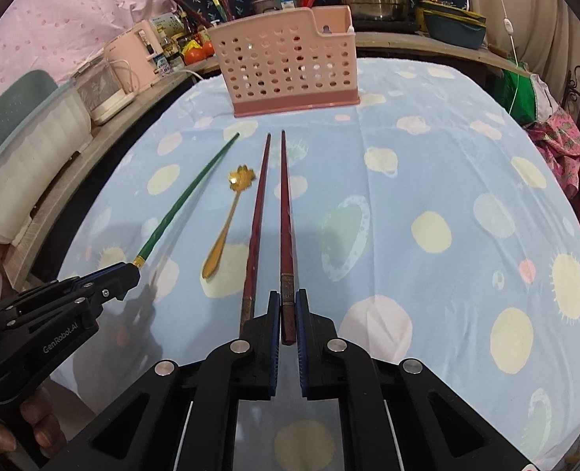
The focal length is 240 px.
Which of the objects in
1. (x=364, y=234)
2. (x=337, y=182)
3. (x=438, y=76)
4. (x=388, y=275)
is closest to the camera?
(x=388, y=275)

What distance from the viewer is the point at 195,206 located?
0.229m

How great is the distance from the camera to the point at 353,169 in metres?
0.212

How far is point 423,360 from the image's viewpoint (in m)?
0.115

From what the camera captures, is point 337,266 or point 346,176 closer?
point 337,266

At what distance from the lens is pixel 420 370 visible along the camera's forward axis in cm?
6.2

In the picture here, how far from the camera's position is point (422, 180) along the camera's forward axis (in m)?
0.189

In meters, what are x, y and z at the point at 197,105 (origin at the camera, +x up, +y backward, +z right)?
(0.250, -0.396, -0.177)

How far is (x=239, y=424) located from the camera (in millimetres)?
112

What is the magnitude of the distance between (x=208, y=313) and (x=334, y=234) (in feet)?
0.355

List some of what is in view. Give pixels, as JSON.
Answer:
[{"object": "dark red chopstick", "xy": [286, 226]}]

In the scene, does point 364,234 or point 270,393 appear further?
point 364,234

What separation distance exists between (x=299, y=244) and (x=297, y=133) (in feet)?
0.494

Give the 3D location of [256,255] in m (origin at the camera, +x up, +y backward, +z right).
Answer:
(-0.015, -0.180, -0.025)

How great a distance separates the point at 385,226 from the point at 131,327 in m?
0.223

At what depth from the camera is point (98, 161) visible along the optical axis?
35.6cm

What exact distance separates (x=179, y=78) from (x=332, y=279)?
0.679m

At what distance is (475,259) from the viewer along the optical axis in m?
0.140
